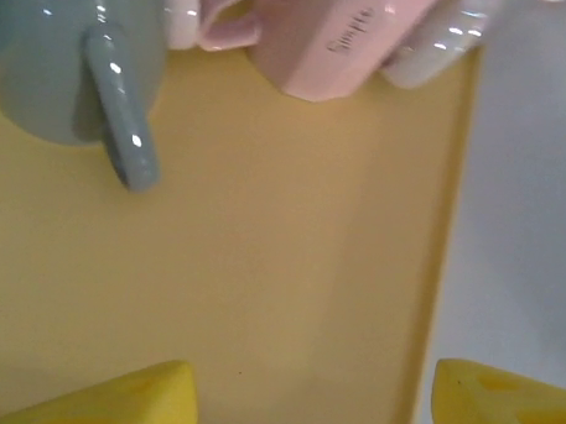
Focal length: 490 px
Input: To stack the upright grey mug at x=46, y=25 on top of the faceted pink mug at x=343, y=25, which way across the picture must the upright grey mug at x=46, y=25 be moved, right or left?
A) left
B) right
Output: B)
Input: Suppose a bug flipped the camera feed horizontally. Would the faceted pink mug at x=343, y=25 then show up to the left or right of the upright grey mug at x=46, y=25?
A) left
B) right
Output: A)
